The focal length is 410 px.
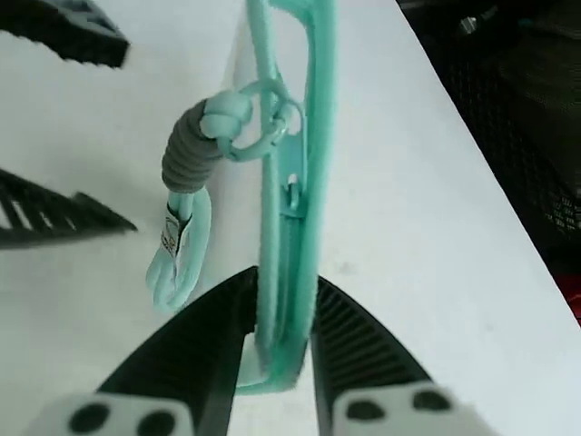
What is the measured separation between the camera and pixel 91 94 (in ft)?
0.909

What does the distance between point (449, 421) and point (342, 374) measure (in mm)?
23

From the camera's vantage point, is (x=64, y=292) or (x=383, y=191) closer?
(x=64, y=292)

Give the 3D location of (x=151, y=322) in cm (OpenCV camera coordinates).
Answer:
(-9.4, 6.5, 25.9)

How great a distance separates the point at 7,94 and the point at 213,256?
16.4 cm

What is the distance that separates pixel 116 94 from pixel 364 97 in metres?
0.205

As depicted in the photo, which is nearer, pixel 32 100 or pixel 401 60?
pixel 32 100

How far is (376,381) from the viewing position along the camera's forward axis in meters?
0.085

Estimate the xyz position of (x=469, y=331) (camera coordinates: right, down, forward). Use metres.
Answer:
(0.146, 0.098, 0.353)

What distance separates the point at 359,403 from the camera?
0.078m

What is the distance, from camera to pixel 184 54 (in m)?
0.311

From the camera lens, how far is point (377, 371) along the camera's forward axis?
88mm

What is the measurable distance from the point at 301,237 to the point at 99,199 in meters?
0.197

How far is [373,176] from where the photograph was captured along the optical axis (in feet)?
1.158

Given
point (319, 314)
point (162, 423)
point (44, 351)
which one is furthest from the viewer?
point (44, 351)

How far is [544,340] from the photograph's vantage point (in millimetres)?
383

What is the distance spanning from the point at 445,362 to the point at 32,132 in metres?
0.344

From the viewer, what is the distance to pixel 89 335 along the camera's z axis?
245mm

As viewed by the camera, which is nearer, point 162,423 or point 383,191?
point 162,423

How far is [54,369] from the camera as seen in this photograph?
0.767ft

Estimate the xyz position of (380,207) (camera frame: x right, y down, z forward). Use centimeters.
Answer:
(6.9, -0.9, 34.8)

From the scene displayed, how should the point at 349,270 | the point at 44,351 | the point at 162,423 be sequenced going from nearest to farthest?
the point at 162,423, the point at 44,351, the point at 349,270

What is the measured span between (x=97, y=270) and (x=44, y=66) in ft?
0.457
